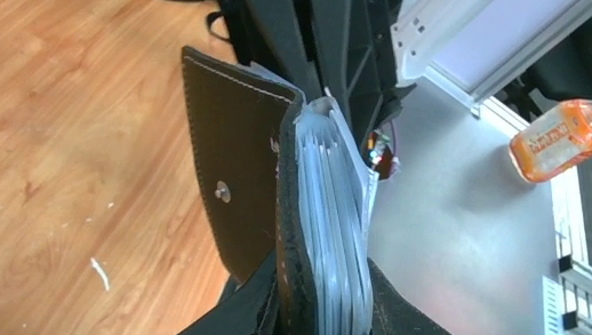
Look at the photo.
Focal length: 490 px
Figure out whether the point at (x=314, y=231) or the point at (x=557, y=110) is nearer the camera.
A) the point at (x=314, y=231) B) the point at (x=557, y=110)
A

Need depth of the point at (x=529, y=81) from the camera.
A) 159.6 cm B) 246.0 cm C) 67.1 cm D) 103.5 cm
B

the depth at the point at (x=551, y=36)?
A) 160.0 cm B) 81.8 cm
B

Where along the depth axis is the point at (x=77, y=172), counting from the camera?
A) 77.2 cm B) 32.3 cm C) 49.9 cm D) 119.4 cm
C

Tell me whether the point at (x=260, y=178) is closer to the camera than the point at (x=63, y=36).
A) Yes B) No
A

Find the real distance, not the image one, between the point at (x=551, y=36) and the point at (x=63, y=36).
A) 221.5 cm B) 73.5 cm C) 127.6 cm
B

